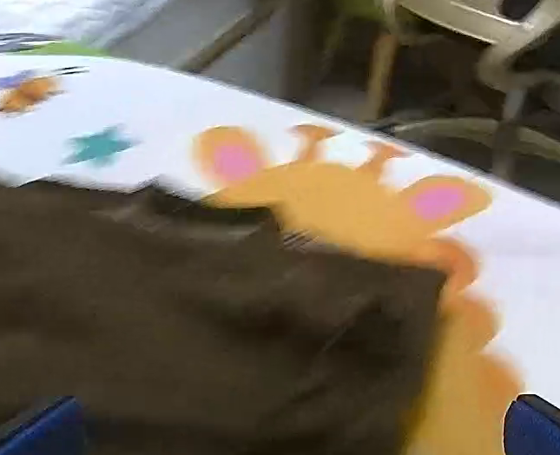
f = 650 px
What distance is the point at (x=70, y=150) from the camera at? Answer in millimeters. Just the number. 386
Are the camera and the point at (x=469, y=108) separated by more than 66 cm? Yes.
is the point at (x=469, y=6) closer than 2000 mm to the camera Yes.
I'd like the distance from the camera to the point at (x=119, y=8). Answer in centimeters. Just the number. 77.0
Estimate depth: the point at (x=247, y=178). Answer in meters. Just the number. 0.354
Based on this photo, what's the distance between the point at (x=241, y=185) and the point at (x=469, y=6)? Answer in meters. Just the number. 0.911
